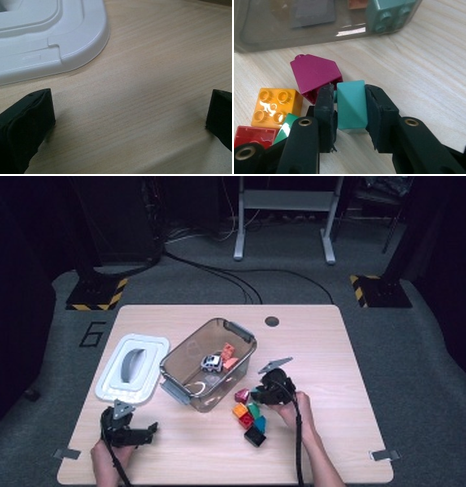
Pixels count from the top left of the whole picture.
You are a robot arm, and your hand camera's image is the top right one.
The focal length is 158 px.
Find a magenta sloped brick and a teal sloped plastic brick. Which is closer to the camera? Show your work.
Magenta sloped brick: at (315, 74), depth ≈ 11.4 cm
Teal sloped plastic brick: at (351, 105), depth ≈ 9.3 cm
Compare the depths: 9.3 < 11.4
Closer: teal sloped plastic brick
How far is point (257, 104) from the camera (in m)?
0.125
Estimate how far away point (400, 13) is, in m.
0.126
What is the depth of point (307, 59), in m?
0.119
